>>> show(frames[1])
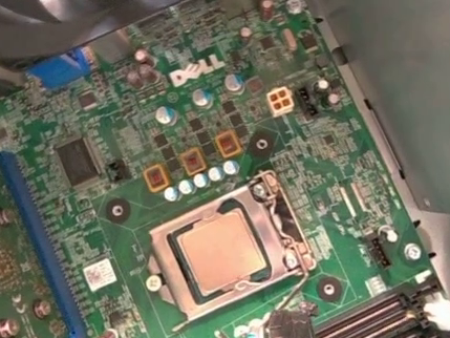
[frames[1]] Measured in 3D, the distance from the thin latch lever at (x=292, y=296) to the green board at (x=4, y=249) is 0.125 meters.
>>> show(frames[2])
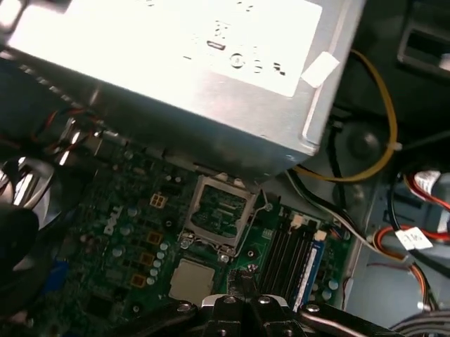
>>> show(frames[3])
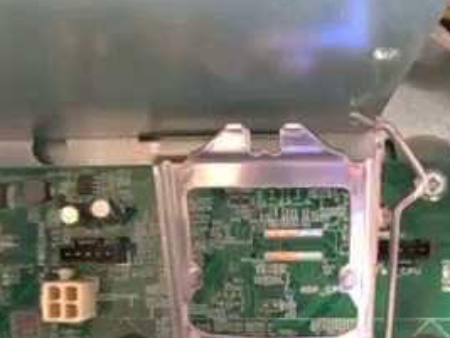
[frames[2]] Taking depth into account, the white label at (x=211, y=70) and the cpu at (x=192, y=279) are 0.177 meters apart.
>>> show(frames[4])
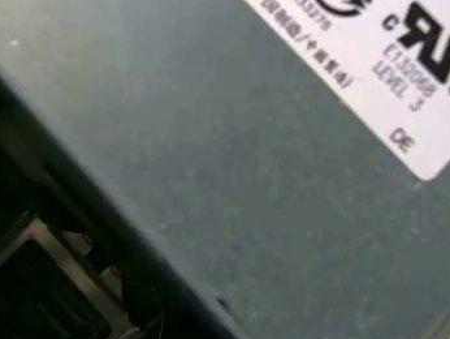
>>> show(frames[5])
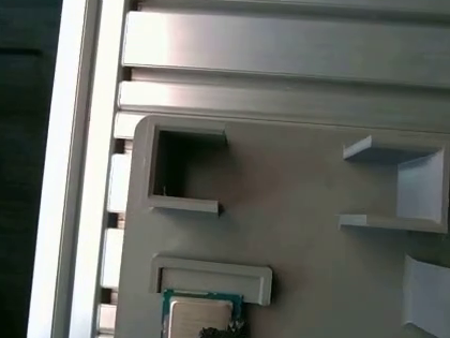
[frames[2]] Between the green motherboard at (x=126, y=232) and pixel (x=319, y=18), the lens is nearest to pixel (x=319, y=18).
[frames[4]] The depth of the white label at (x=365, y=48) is 0.045 meters.
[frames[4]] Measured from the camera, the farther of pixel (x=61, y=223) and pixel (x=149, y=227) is pixel (x=61, y=223).
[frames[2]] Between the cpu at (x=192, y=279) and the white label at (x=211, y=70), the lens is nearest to the white label.
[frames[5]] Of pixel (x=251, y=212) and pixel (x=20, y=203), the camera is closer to pixel (x=251, y=212).
